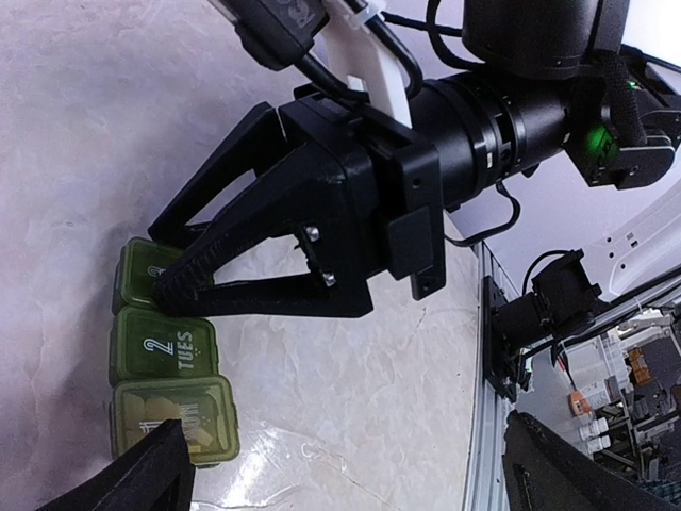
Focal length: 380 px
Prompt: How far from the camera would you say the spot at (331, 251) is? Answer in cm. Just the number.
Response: 12.0

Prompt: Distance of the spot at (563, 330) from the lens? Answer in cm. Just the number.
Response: 38.3

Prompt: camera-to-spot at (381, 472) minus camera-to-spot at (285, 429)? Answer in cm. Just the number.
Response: 3.0

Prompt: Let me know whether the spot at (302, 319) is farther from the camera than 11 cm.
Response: Yes.

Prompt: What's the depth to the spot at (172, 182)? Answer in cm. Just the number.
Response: 19.2

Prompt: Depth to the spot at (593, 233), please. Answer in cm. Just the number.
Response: 57.0

